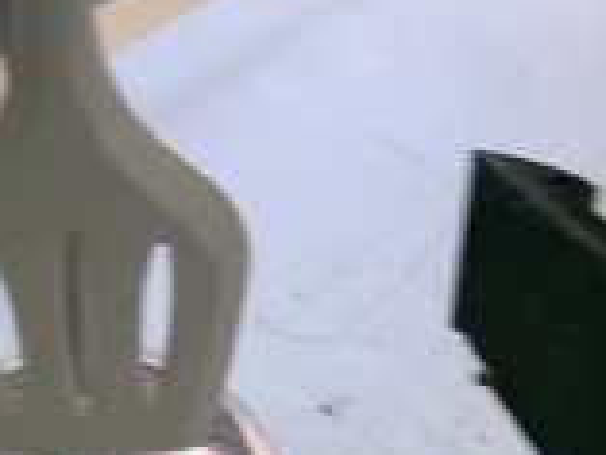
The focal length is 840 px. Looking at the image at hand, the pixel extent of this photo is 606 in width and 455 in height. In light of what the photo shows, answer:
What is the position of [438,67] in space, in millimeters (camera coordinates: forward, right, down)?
(537, 80, -99)

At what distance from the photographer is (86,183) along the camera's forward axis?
0.17 metres

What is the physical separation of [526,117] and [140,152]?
0.38m

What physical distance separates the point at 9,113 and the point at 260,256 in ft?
0.83

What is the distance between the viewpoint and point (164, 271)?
384mm

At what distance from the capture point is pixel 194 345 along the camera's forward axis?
0.654 ft

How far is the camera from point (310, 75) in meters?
0.52

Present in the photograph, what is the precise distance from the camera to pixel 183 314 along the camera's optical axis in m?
0.19

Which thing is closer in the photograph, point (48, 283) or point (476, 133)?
point (48, 283)

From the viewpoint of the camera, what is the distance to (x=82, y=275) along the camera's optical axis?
0.603ft

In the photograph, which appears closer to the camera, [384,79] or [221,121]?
[221,121]

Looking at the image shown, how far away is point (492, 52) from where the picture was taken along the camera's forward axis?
1.835 ft

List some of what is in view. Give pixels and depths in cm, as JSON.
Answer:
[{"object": "spatula blade", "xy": [94, 267], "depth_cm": 18.2}]

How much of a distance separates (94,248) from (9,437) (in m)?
0.07

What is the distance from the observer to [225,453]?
0.32 m

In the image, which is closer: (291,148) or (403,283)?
(403,283)

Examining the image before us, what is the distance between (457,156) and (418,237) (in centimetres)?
7.2

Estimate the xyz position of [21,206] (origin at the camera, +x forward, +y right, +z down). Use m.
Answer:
(0.169, -0.059, -0.004)
